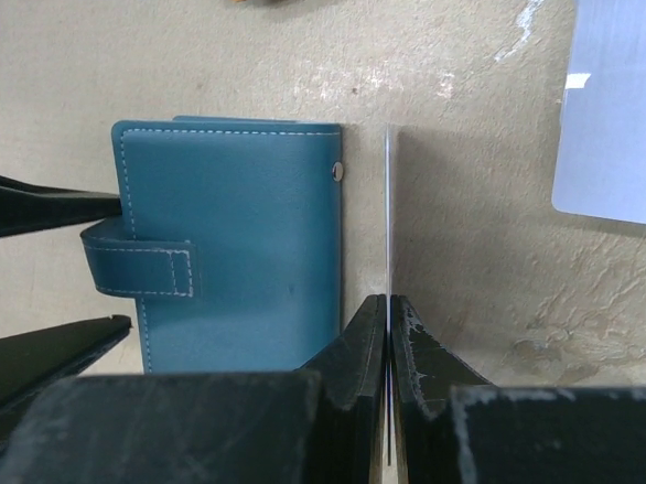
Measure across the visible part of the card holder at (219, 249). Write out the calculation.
Physical size ≈ 8.9 cm
Opposite edges: (84, 245), (340, 243)
Size in pixels = √((340 − 84)² + (245 − 243)²) = 256 px
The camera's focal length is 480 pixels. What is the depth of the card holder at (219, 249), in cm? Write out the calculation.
Distance from the camera = focal length × physical size ÷ size in pixels = 480 × 8.9 ÷ 256 = 16.7 cm
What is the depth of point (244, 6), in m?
0.17
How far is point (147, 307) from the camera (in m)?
0.17
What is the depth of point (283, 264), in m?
0.16
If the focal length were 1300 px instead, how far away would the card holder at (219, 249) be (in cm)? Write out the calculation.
Distance from the camera = focal length × physical size ÷ size in pixels = 1300 × 8.9 ÷ 256 = 45.2 cm
